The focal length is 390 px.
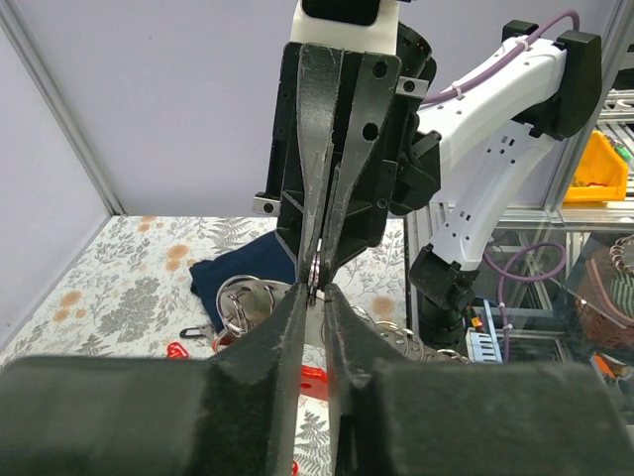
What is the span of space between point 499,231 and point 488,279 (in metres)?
0.16

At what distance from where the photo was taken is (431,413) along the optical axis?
0.03m

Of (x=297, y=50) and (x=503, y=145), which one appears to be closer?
(x=297, y=50)

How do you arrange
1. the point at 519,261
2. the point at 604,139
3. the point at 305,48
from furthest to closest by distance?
the point at 604,139, the point at 519,261, the point at 305,48

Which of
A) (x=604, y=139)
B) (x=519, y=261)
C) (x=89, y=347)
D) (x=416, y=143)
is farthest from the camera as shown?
(x=604, y=139)

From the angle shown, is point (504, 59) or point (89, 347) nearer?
point (504, 59)

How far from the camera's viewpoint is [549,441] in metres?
0.03

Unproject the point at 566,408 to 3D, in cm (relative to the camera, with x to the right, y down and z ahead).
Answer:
(2.1, 1.4, 3.3)

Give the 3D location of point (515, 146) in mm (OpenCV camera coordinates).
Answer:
(239, -118, 465)

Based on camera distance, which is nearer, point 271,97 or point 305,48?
point 305,48

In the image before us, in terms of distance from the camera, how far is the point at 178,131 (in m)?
0.82

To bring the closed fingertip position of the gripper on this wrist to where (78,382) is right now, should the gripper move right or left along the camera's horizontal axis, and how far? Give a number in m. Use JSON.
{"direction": "left", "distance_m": 0.017}

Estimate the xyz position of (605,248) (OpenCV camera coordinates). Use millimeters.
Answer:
(545, 10, 724)

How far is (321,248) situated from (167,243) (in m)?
0.78

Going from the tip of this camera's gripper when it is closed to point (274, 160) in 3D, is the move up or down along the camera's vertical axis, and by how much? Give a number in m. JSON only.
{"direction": "up", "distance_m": 0.068}

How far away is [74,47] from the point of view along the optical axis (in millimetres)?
727

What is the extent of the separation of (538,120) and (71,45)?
32.09 inches

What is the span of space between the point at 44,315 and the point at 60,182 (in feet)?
0.95

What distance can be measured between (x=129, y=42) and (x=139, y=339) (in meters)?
0.55

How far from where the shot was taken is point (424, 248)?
1.810 ft

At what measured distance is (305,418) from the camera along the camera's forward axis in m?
0.54

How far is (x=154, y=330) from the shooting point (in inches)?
26.72

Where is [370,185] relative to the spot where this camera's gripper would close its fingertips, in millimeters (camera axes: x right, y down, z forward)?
(32, -50, 63)

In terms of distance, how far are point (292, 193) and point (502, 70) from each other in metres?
0.29

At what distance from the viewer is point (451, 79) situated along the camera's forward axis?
27.01 inches

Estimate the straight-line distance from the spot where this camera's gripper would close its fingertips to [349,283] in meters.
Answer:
0.57

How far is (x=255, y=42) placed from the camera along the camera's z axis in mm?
681
